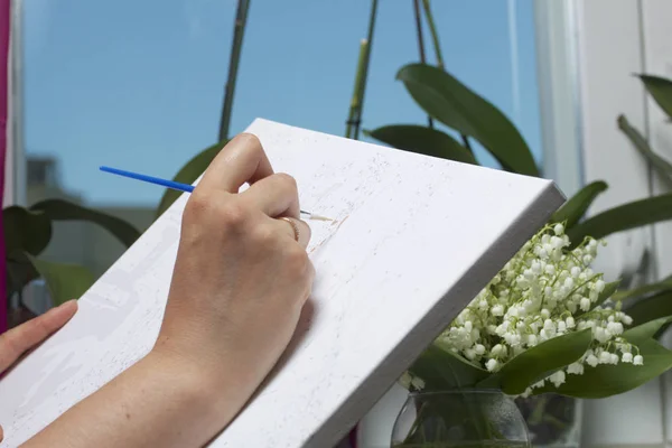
**Of the green leaf at (x=467, y=114) and the paintbrush, which has the smaller depth?
A) the green leaf
B) the paintbrush**
B

**How far does the paintbrush at (x=179, y=186) sit from the green leaf at (x=467, y=114)?
A) 66.6 cm
B) 100.7 cm
C) 44.1 cm**
C

